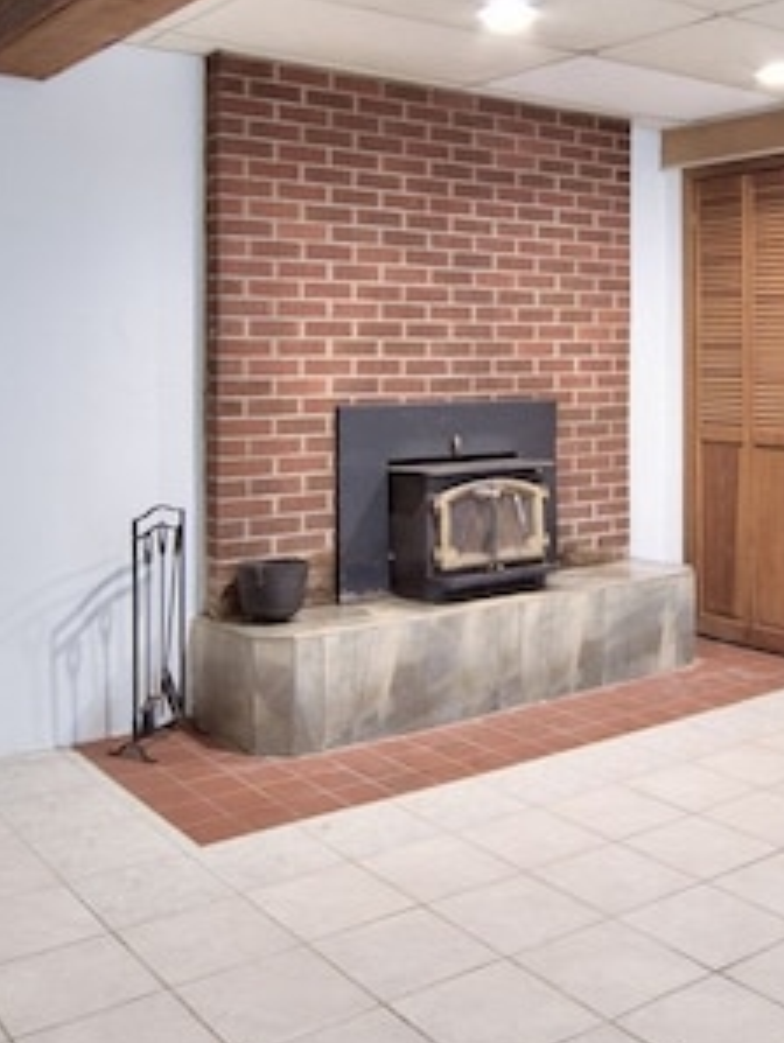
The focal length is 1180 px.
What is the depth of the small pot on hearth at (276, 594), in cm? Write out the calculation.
Edge pixels: (232, 589), (308, 589)
Real span ≈ 27.4 cm
Span in pixels = 308 - 232 = 76 px
Distance from the camera = focal length · real span / span in pixels = 1180 · 27.4 / 76 = 425.4 cm
